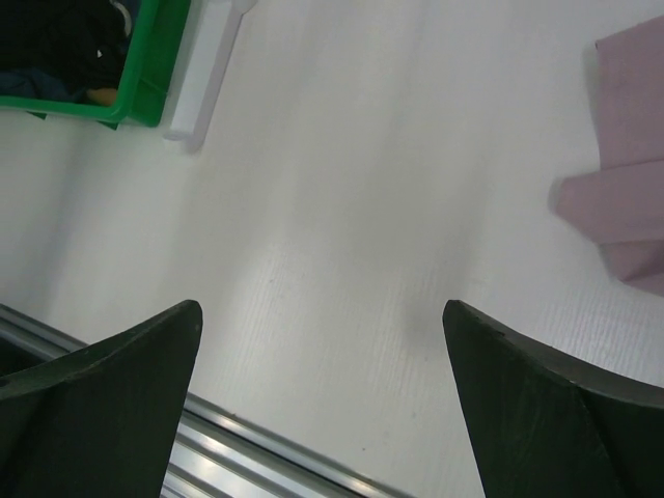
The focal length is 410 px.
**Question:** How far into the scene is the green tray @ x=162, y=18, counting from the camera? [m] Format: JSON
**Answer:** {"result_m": 0.407}

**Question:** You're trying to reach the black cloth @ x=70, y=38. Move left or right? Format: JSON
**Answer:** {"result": "left"}

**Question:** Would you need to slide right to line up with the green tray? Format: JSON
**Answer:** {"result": false}

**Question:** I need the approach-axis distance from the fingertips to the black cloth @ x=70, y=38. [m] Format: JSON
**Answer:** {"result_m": 0.357}

